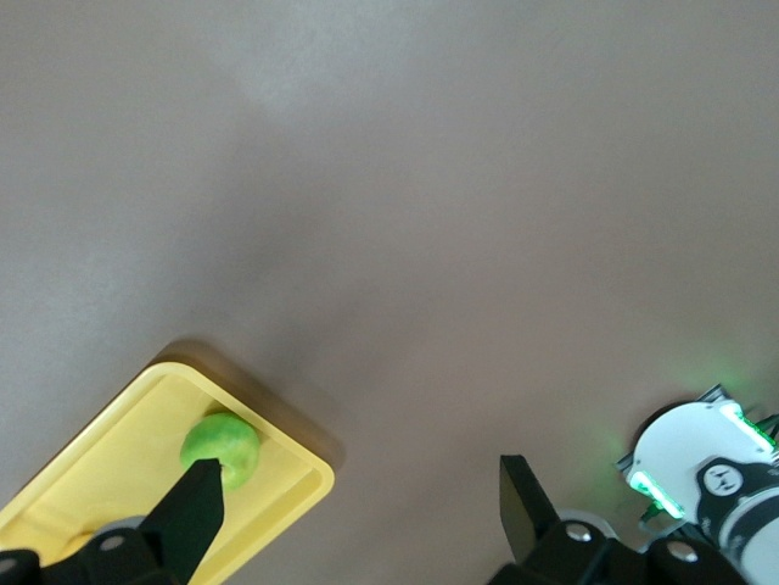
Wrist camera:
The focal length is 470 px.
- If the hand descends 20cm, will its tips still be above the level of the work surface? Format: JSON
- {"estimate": true}
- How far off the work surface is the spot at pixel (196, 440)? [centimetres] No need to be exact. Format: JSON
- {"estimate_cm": 6}
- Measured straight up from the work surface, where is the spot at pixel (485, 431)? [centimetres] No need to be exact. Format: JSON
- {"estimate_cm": 0}
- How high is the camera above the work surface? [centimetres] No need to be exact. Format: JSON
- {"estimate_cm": 47}
